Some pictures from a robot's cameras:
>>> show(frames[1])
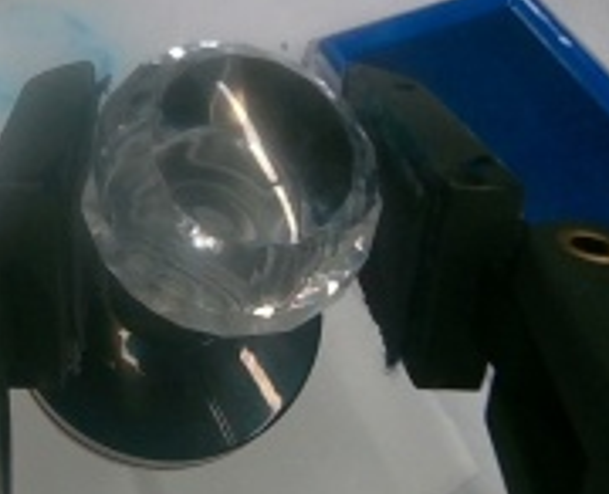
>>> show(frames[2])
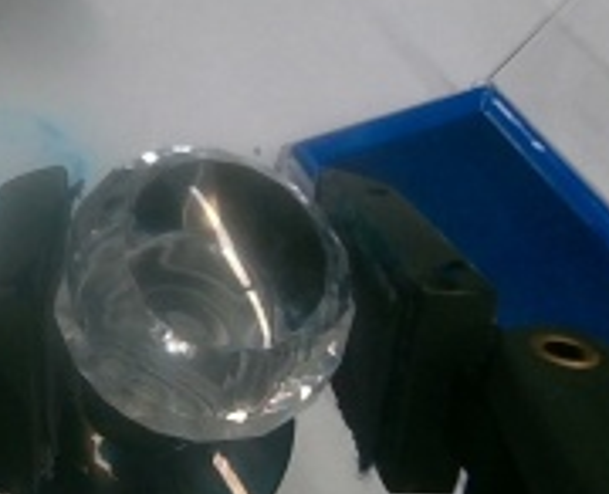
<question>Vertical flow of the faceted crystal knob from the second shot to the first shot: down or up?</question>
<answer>Up.</answer>
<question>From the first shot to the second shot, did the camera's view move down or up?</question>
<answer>Up.</answer>
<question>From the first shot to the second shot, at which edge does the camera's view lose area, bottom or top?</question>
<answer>Bottom.</answer>
